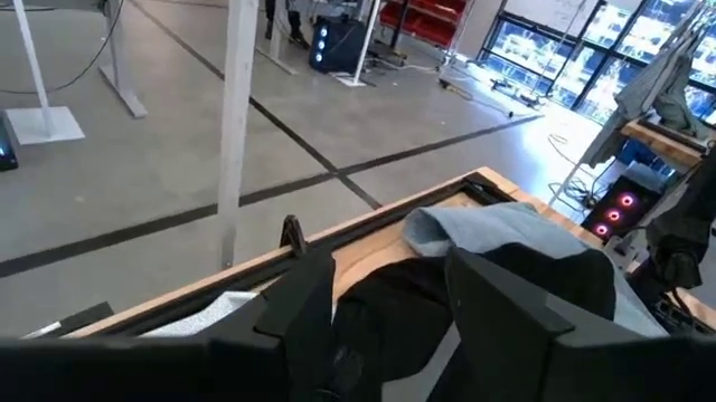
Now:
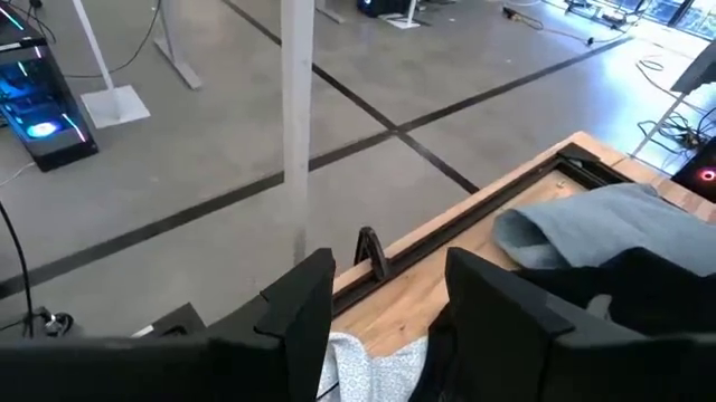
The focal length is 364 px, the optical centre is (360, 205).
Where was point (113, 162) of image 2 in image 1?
[33, 179]
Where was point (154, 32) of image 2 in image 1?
[101, 60]
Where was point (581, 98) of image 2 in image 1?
[503, 160]
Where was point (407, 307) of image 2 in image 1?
hidden
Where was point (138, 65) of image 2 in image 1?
[78, 87]
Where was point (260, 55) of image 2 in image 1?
[209, 93]
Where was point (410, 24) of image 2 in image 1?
[356, 82]
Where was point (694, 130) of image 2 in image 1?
[590, 192]
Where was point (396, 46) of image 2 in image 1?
[343, 100]
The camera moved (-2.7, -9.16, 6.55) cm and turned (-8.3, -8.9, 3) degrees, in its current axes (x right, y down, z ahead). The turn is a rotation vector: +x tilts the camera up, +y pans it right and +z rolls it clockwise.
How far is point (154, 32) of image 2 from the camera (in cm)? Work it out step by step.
Match in image 1: (101, 60)
Lens distortion: small
With the camera's turn undone = (101, 60) rotated by (8.3, 8.9, -3) degrees = (157, 25)
Disparity in y = 25 - 32 = -7 px, too small to triangulate
Estimated depth ≈ 285.8 cm
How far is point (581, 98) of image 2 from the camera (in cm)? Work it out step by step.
Match in image 1: (503, 160)
Lens distortion: small
With the camera's turn undone = (503, 160) rotated by (8.3, 8.9, -3) degrees = (575, 89)
Disparity in y = 89 - 98 = -9 px, too small to triangulate
Estimated depth ≈ 302.6 cm
